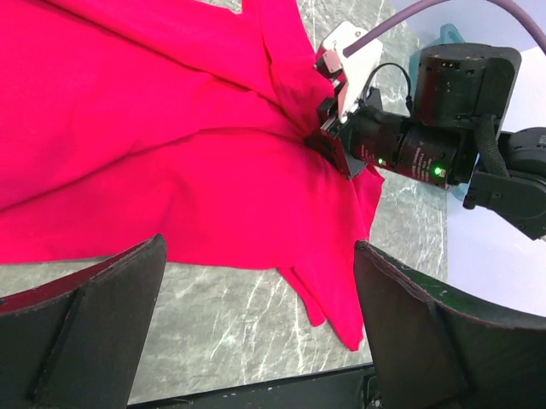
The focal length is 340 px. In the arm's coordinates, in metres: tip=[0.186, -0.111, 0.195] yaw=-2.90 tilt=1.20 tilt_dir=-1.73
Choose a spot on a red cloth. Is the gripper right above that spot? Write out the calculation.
Red cloth: pixel (156, 115)
Spot straight below the gripper: (113, 249)
Gap right in the picture ≈ 0.023 m
Gap up in the picture ≈ 0.123 m
Picture right, in the arm's axes = (cos(yaw), sin(yaw)) = (cos(-2.90), sin(-2.90)) = (-0.971, -0.239)
Picture up, in the arm's axes = (-sin(yaw), cos(yaw)) = (0.239, -0.971)
Move = gap right · picture right + gap up · picture up = 0.023 · (-0.971, -0.239) + 0.123 · (0.239, -0.971) = (0.007, -0.125) m
New position = tip + move = (0.186, -0.111) + (0.007, -0.125) = (0.193, -0.236) m
Length of the move = √(0.007² + (-0.125)²) = 0.125 m
Lined up (within 0.02 m)? 0.125 ≥ 0.02, so no
